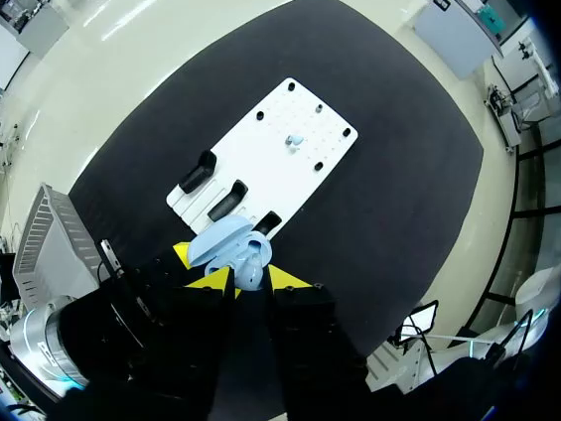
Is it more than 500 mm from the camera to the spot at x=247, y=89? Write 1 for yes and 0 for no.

0

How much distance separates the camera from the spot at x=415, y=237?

341 mm.

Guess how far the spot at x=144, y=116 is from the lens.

293 mm.

